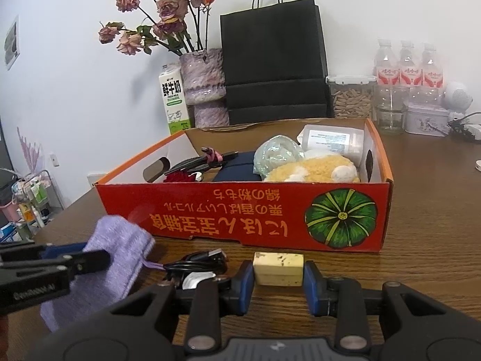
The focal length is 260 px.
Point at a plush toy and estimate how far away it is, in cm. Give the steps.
Pixel: (313, 168)
Edge pixels: (273, 169), (356, 168)
Apparent size = √((356 − 273)² + (169 − 168)²) = 83 px
Actual size ≈ 8.4 cm
Distance = focal length × actual size ÷ apparent size = 260 × 8.4 ÷ 83 = 26.3 cm
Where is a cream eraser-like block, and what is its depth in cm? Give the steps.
Pixel: (278, 268)
Edge pixels: (277, 286), (278, 252)
Apparent size = √((278 − 277)² + (286 − 252)²) = 34 px
Actual size ≈ 2.0 cm
Distance = focal length × actual size ÷ apparent size = 260 × 2.0 ÷ 34 = 15.3 cm
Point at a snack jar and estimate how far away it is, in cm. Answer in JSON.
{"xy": [351, 97], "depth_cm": 55.0}
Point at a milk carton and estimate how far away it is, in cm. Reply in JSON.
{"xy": [176, 101], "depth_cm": 68.2}
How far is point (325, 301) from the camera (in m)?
0.094
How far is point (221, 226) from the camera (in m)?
0.243
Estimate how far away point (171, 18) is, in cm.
45.2
